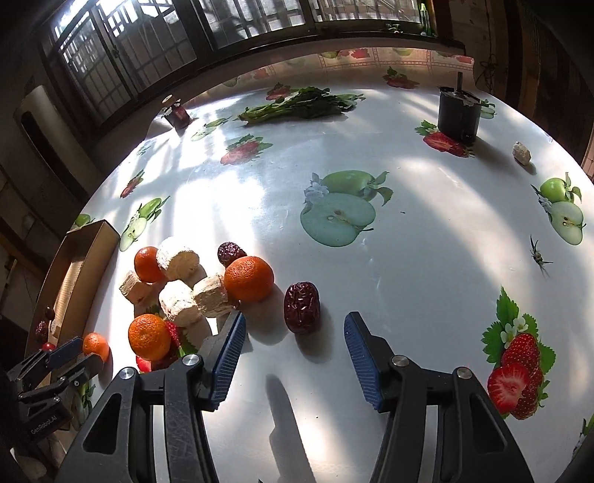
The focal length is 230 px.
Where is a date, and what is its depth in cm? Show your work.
Location: (302, 297)
Endpoints: (301, 282), (302, 333)
Span in the image = sqrt((302 - 301)^2 + (333 - 282)^2) = 51 px
Actual span ≈ 3.0 cm
Depth = focal length * actual span / span in the image = 230 * 3.0 / 51 = 13.5 cm
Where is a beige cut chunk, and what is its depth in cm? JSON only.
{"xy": [176, 301], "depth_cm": 14.1}
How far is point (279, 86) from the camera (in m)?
0.425
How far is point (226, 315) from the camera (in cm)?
15.4
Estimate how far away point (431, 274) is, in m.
0.132
